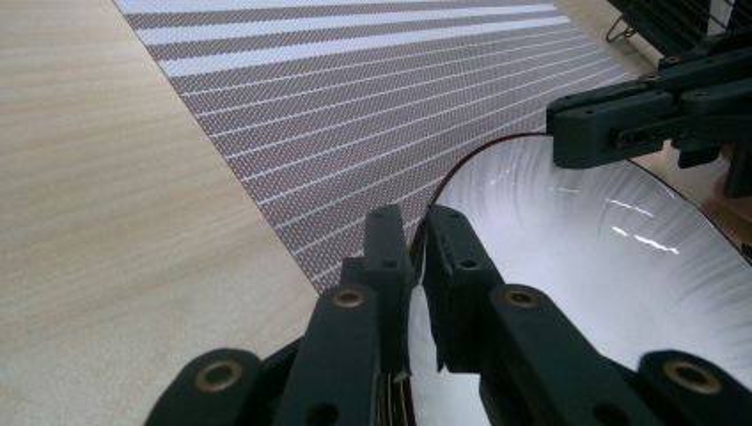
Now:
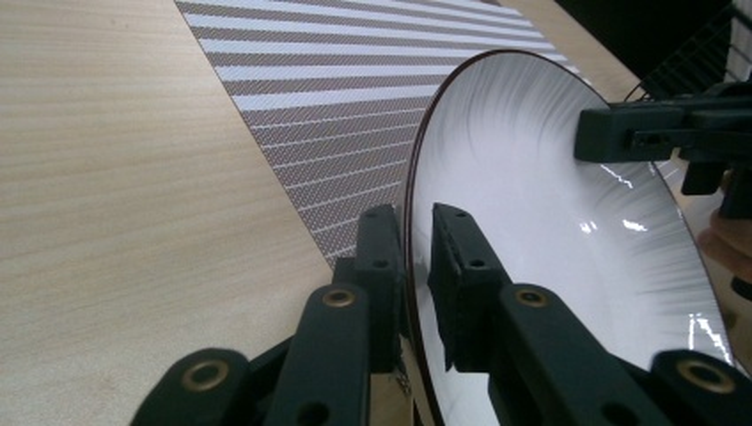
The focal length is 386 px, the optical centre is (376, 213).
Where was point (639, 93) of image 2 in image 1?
[622, 27]
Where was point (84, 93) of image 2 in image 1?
out of view
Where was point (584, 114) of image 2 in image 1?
moved
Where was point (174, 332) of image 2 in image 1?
[99, 328]
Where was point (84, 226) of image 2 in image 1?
out of view
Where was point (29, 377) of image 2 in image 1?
out of view
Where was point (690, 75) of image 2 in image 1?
[676, 1]
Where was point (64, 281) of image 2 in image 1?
out of view
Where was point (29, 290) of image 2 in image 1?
out of view
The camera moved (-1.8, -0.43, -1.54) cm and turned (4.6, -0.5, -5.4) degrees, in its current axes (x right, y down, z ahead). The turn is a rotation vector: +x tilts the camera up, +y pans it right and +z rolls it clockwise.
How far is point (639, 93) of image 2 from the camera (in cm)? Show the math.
In image 1: (622, 27)
Lens distortion: small
Without the rotation = (622, 27) rotated by (-4.6, 0.5, 5.4) degrees = (633, 86)
Shift in y = 86 − 93 = -7 px, too small to triangulate
Depth ≈ 50.6 cm
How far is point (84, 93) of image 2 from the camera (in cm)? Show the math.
In image 1: out of view, so can't triangulate
Depth ≈ 16.2 cm
